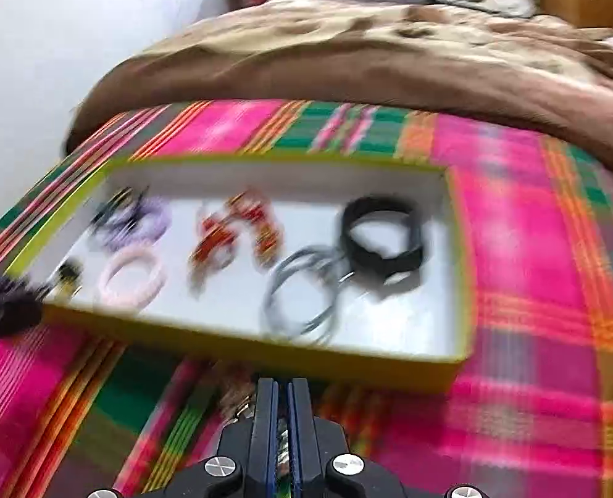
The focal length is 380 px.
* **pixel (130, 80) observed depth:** 0.77 metres
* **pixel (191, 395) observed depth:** 0.17 metres
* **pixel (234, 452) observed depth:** 0.08 metres
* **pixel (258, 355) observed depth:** 0.16 metres
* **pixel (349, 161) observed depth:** 0.26 metres
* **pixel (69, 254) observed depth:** 0.26 metres
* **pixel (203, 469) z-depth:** 0.07 metres
